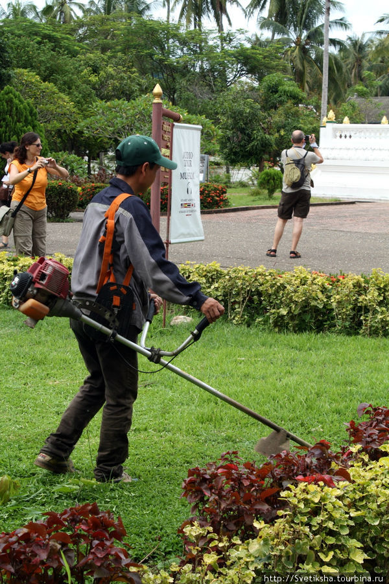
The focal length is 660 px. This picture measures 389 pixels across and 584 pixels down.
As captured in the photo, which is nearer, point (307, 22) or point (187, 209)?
point (187, 209)

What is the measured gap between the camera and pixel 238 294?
22.2 feet

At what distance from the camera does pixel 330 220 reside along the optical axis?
16.8m

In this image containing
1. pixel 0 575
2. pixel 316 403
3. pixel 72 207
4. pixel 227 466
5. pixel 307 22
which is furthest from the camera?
pixel 307 22

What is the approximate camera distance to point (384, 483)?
244cm

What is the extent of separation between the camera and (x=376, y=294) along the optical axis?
611 cm

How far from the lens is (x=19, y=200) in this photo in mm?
7777

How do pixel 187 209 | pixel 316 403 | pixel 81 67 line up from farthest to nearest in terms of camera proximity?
pixel 81 67 > pixel 187 209 > pixel 316 403

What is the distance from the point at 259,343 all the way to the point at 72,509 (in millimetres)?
3915

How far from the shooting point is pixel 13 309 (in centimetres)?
735

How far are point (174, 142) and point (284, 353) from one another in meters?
2.21

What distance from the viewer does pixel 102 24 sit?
132 ft

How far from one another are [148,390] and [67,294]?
6.49 feet

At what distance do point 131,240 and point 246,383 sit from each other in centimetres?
216

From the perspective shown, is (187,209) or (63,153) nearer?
(187,209)

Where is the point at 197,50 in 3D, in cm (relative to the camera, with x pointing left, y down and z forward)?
(-17, -1424, 3891)

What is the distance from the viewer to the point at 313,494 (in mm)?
2270

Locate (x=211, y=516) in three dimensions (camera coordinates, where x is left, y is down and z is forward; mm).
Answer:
(-63, 829, 2436)

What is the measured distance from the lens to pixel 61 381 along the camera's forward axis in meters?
5.05

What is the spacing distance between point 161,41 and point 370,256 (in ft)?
104

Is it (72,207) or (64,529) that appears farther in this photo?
(72,207)

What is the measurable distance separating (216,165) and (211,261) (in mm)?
25568

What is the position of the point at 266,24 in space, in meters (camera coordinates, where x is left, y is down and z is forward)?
(-5.19, -19.37, 47.78)
